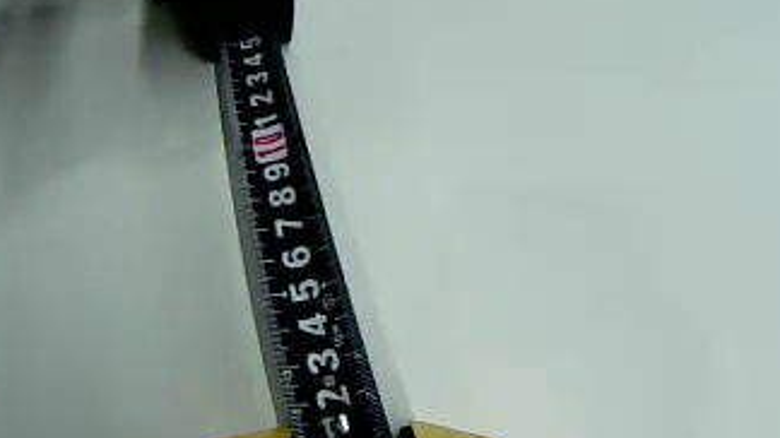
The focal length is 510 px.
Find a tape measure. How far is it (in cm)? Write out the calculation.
Location: (306, 321)
Endpoints: (249, 268), (332, 244)
Size in the image = √((332 − 249)² + (268 − 244)²) = 86 px
Real size ≈ 2.4 cm
Distance = focal length × real size / size in the image = 510 × 2.4 / 86 = 14.2 cm
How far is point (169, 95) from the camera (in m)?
0.19
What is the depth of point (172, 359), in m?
0.14
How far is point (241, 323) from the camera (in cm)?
14.2
